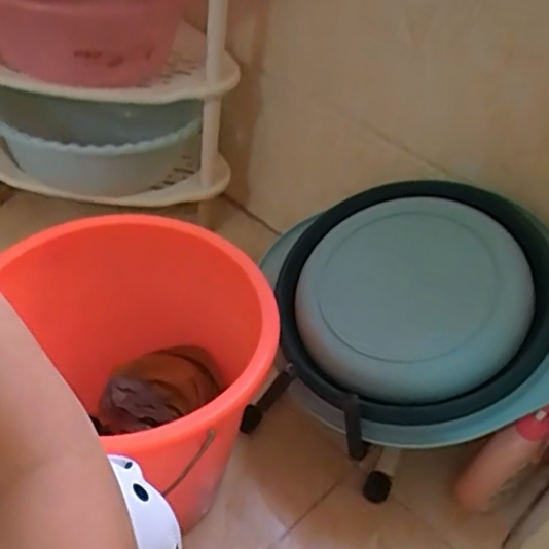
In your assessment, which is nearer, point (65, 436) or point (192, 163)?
point (65, 436)

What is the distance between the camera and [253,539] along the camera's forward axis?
779 mm

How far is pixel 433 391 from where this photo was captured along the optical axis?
718 mm

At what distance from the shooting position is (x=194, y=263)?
71.7cm

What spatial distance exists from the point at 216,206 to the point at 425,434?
68.0cm

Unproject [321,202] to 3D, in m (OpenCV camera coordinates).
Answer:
(0.081, -0.126, 1.117)

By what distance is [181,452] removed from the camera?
1.825 ft

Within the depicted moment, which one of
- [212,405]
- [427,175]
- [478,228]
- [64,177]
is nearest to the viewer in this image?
[212,405]

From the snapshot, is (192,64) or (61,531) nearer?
(61,531)

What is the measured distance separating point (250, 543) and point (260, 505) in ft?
0.18

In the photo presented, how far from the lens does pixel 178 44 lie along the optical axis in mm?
1054

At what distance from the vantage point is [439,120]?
0.98 metres

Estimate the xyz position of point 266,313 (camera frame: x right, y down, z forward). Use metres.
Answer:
(-0.008, 0.040, 0.655)

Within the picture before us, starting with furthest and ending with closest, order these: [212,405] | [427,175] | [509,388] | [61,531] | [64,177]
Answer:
1. [64,177]
2. [427,175]
3. [509,388]
4. [212,405]
5. [61,531]

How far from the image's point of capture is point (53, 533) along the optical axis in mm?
232

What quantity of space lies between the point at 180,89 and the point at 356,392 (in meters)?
0.52

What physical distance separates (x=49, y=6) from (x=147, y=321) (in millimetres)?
494

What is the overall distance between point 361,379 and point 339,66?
0.49m

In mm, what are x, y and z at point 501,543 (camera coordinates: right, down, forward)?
(289, 344, 812)

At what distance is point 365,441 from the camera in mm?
728

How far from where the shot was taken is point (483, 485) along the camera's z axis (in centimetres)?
82.0

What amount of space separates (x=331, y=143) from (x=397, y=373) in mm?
448

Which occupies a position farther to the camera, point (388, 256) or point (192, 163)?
point (192, 163)
